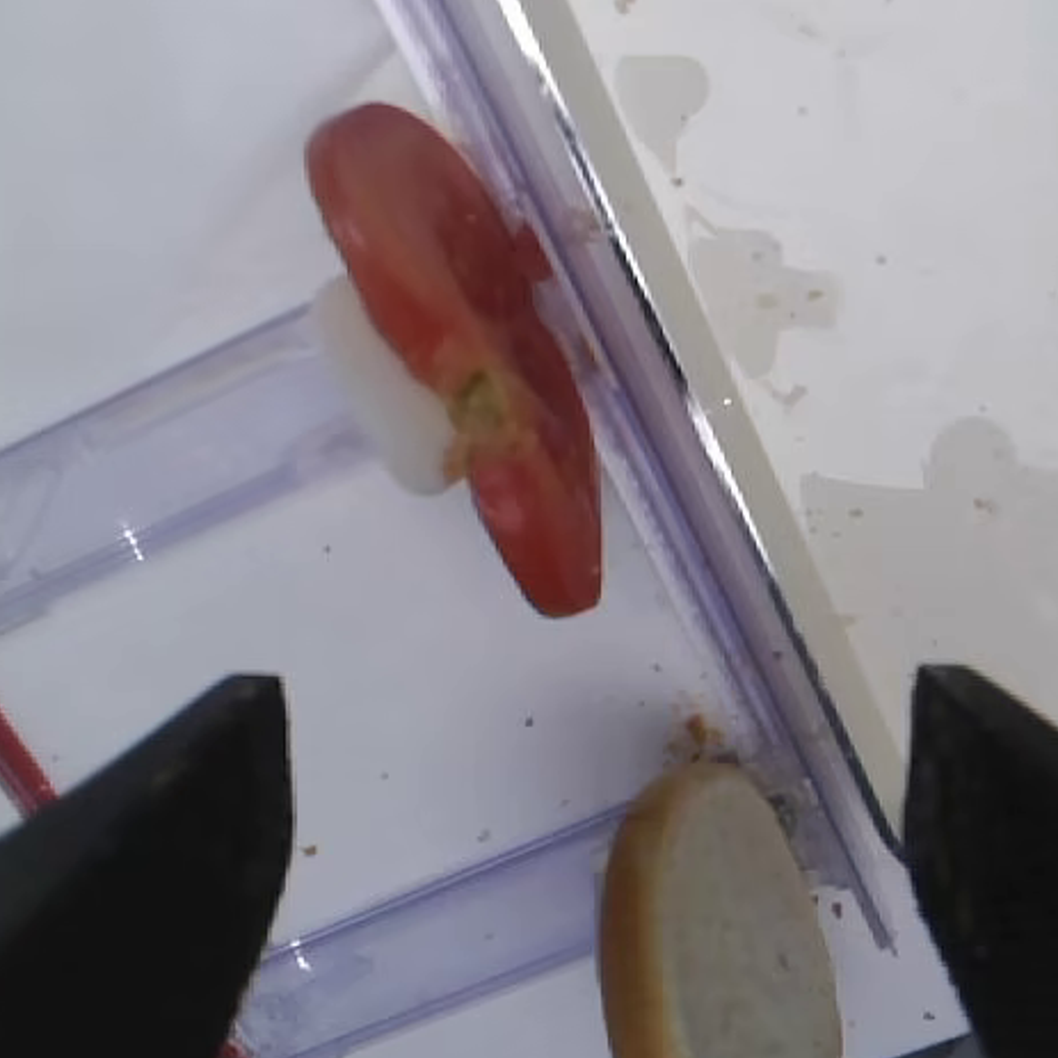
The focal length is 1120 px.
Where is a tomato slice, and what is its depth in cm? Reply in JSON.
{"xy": [444, 275], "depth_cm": 18.1}
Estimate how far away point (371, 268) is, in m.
0.17
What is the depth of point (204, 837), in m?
0.10
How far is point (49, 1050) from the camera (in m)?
0.07
